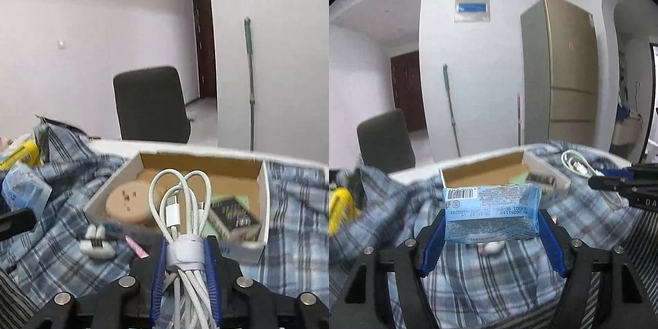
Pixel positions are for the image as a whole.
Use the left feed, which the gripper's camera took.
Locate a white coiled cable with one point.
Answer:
[186, 254]

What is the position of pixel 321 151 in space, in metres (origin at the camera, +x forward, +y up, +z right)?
(1.130, 0.118, 1.028)

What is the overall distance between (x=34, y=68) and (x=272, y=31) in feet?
5.70

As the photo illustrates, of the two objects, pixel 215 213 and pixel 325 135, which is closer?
pixel 215 213

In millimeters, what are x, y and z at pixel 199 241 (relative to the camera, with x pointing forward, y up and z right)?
(110, -42, 19)

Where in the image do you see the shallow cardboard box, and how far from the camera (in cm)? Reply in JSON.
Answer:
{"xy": [264, 197], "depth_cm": 27.5}

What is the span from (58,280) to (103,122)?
7.079ft

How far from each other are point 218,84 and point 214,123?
5.556 ft

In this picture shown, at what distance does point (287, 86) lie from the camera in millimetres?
1092

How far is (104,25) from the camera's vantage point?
6.137 ft

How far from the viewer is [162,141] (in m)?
1.26

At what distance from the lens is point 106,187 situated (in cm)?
33.0

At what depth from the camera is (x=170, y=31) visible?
9.589ft

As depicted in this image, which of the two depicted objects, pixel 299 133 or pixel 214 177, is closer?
pixel 214 177

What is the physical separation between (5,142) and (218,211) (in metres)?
0.68

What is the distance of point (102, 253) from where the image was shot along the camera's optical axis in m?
0.24

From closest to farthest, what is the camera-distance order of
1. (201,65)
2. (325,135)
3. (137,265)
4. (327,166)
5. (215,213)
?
(137,265)
(215,213)
(327,166)
(325,135)
(201,65)

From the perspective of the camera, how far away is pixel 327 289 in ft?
0.51

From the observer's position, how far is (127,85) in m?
1.05
